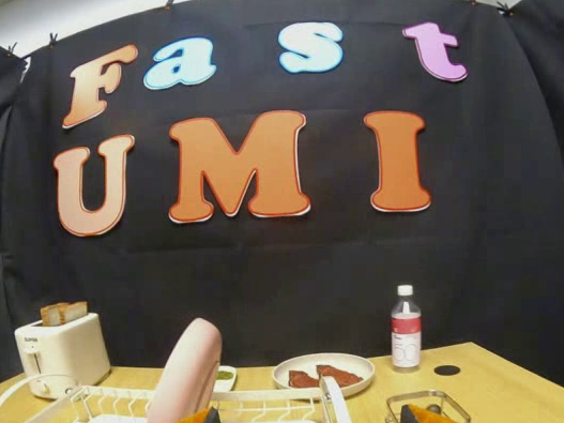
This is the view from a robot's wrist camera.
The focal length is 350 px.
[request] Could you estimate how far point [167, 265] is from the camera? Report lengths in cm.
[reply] That's 85.9 centimetres.
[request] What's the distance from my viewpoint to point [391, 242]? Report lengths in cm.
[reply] 84.4 centimetres or so.
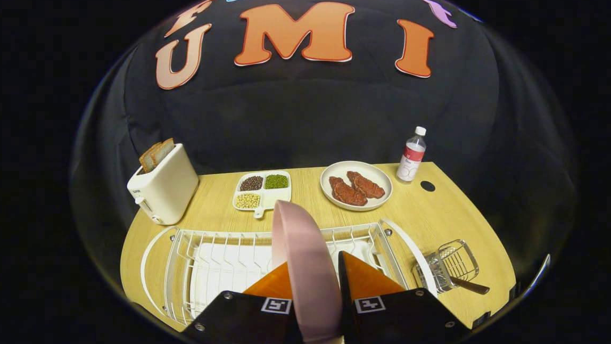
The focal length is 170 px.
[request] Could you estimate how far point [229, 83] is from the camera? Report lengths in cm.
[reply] That's 46.0 centimetres.
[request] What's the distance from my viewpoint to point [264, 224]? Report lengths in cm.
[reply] 36.9 centimetres or so.
